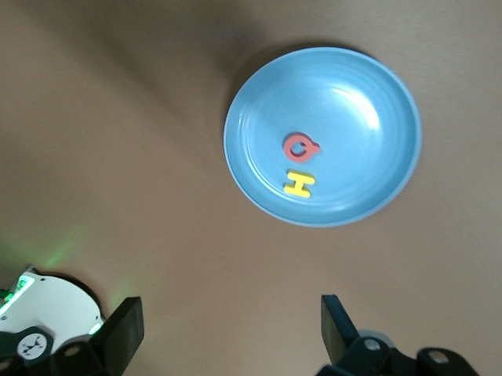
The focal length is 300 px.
### how wide the blue plate located at (369, 87) is? Use centimetres. No need to be exact.
Approximately 19 centimetres.

### What distance separates the blue plate located at (369, 87) from the camera? Use centimetres. No need to be exact.
29 centimetres from the camera.

